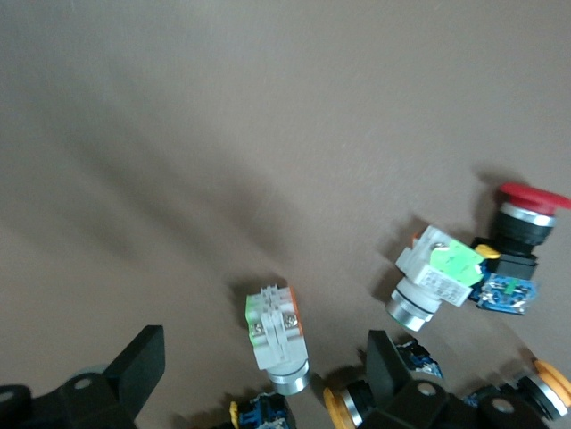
**Question:** In terms of depth, which comes first from the camera: pixel (140,324) or the orange-and-green whitish button located at (276,335)?
**Answer:** orange-and-green whitish button located at (276,335)

**Question:** In terms of depth, which comes first from the camera: pixel (230,104) or pixel (344,357)?
**Answer:** pixel (230,104)

**Question:** Depth of pixel (283,354) from the viewer in centimetres? Number only.
**Answer:** 20.0

**Question:** How far from pixel (344,357) is the orange-and-green whitish button located at (276,335) in centimetres? Number only.
**Answer:** 7.7

